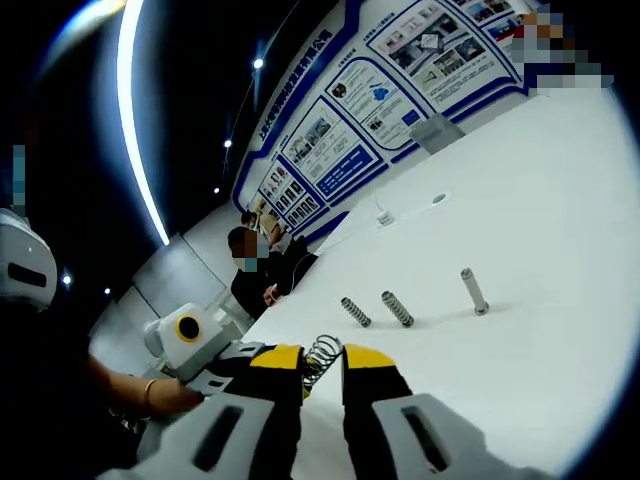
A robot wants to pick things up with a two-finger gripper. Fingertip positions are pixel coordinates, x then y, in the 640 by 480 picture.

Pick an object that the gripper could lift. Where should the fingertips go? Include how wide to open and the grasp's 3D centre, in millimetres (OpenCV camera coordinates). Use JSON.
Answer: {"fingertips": [[352, 323], [359, 303]], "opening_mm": 40, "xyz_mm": [49, 98, 301]}

